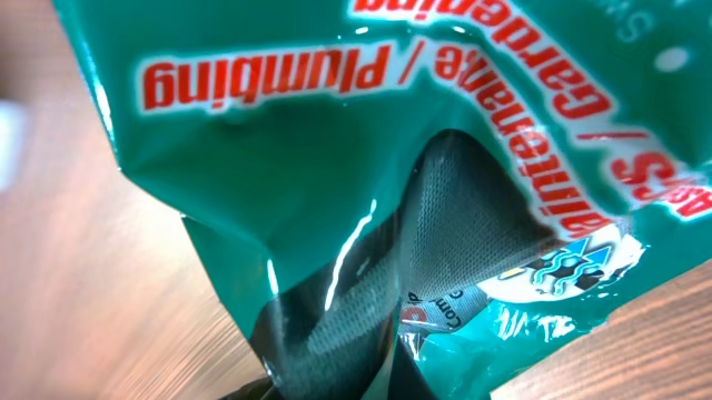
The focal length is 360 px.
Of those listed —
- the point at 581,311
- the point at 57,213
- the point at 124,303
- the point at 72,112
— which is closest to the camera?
the point at 581,311

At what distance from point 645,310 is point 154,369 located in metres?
0.329

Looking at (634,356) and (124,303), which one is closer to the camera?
(634,356)

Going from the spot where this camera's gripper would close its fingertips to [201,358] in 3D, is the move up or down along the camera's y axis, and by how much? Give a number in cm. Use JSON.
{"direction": "down", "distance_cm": 8.2}

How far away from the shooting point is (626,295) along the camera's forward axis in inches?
6.44

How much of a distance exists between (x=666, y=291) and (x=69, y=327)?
39.8 cm

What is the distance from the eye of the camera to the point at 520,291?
0.176 metres

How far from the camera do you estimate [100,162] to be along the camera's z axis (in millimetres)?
208

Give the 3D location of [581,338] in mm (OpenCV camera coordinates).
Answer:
(113, 69, 177)

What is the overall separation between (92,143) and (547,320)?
0.265 meters

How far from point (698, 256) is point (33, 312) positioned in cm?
44.1

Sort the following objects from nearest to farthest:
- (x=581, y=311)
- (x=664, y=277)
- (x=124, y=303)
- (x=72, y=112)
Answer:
(x=664, y=277), (x=581, y=311), (x=72, y=112), (x=124, y=303)

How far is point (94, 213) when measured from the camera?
0.228 metres

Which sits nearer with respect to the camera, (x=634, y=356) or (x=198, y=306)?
(x=634, y=356)

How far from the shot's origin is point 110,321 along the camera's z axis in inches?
10.81

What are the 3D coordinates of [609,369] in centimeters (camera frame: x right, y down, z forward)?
(12.9, 8.6, 17.9)

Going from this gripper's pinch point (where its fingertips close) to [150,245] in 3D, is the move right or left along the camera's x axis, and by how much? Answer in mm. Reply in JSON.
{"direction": "left", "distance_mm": 127}

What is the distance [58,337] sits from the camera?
304 mm

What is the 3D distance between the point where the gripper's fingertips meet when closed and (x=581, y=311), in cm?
14.0

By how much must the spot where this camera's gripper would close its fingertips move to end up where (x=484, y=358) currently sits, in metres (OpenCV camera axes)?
(0.073, 0.054, 0.105)

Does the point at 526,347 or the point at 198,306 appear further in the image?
the point at 198,306

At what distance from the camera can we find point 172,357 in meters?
0.272

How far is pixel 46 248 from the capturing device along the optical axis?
25.6cm

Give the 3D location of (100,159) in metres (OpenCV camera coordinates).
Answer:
(-0.146, -0.023, 0.208)

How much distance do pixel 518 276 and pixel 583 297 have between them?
3.5 cm

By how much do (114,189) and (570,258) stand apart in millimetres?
251

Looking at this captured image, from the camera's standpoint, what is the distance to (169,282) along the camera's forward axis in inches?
9.35
